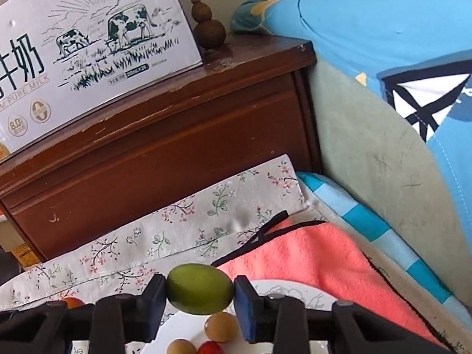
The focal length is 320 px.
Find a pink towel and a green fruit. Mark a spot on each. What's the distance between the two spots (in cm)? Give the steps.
Pink towel: pixel (320, 256), depth ≈ 27.2 cm
Green fruit: pixel (198, 289), depth ≈ 13.2 cm
Offset across the image ≈ 11.3 cm
Depth offset = 27.2 - 13.2 = 14.0 cm
Straight-line distance = sqrt(offset across the image^2 + depth offset^2) = sqrt(11.3^2 + 14.0^2) = 18.0 cm
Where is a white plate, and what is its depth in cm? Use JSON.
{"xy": [182, 325], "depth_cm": 27.5}
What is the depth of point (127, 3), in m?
0.33
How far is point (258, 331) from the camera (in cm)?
9.5
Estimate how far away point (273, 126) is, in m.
0.40
